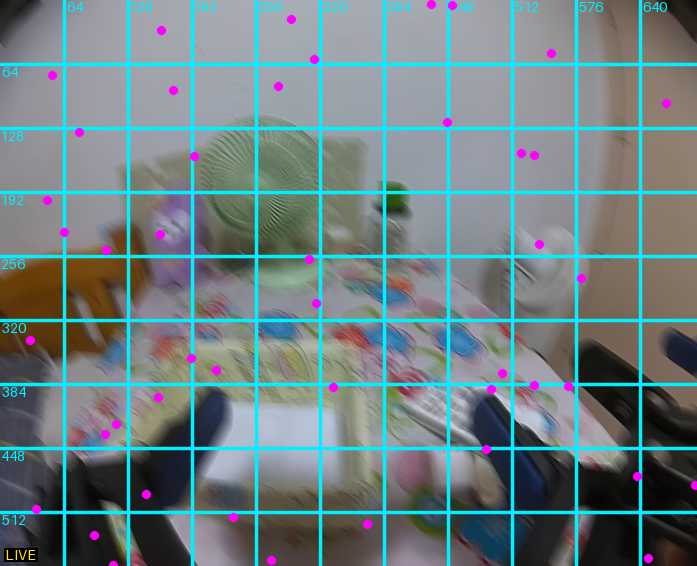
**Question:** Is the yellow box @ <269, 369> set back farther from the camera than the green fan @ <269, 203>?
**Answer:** Nope.

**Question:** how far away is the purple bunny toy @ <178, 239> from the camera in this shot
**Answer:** 20.9 inches.

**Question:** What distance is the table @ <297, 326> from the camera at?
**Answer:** 18.0 inches.

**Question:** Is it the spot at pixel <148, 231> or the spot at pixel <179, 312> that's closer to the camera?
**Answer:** The spot at pixel <179, 312>.

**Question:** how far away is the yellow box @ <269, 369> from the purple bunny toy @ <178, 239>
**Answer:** 16.2 inches.

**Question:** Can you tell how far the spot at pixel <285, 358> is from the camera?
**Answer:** 10.8 inches.

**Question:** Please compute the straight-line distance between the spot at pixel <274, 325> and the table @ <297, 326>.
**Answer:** 1.5 inches.

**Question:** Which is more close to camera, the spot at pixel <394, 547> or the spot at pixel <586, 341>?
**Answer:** The spot at pixel <394, 547>.

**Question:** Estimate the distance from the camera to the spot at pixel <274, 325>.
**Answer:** 18.0 inches.

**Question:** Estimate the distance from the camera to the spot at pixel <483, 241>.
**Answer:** 33.8 inches.

